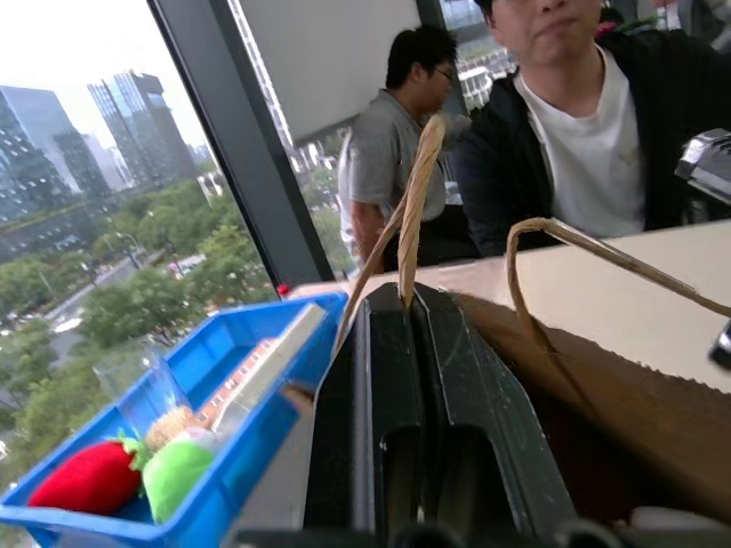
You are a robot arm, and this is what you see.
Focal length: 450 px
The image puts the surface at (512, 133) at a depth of 82.5 cm.
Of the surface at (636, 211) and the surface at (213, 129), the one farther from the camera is the surface at (213, 129).
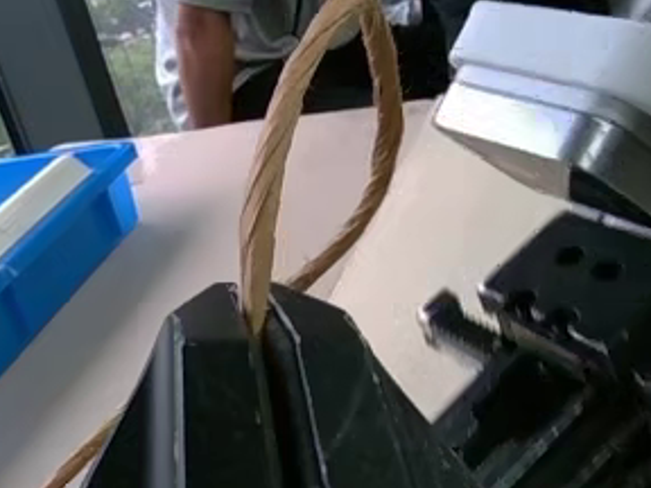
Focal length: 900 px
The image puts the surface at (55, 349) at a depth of 48.7 cm.
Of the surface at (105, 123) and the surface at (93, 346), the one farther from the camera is the surface at (105, 123).
